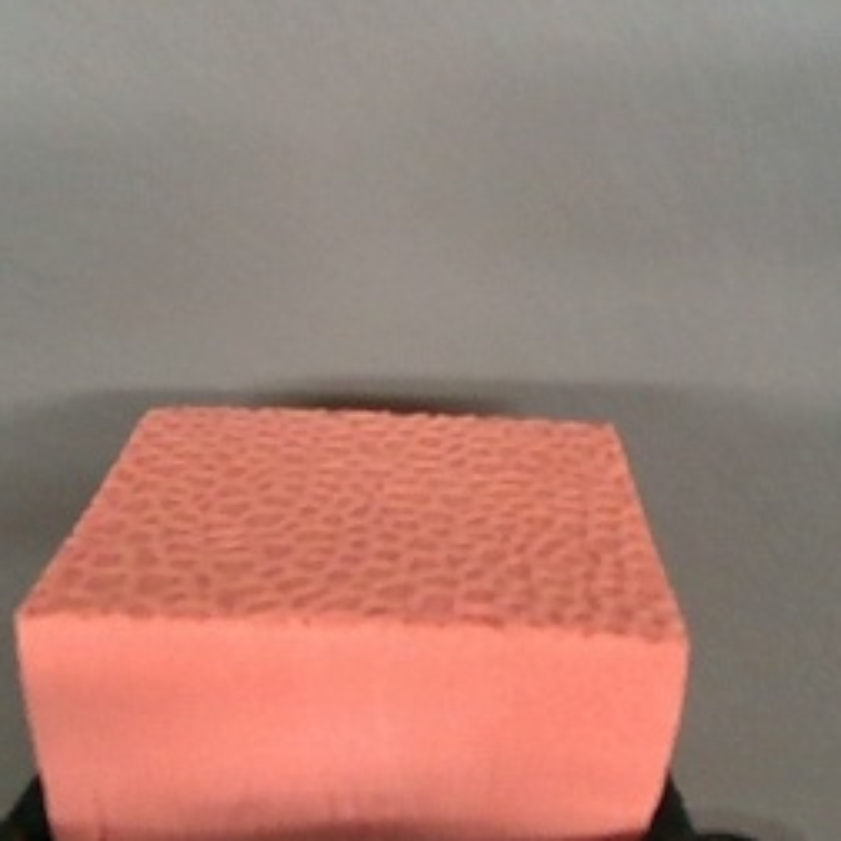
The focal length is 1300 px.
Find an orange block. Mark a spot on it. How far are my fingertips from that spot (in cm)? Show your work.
Where the fingertips would meet: at (369, 790), depth ~ 16.4 cm
Orange block: at (355, 662), depth ~ 11.8 cm
Forward = object depth - fingertip depth = 11.8 - 16.4 = -4.6 cm
Right of the fingertips ~ 0.2 cm
Down from the fingertips ~ -2.9 cm
Total distance = sqrt(forward**2 + right**2 + down**2) = sqrt((-4.6)**2 + 0.2**2 + (-2.9)**2) = 5.4 cm
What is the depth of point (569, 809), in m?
0.12
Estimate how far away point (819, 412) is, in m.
0.19
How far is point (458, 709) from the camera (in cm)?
12.0
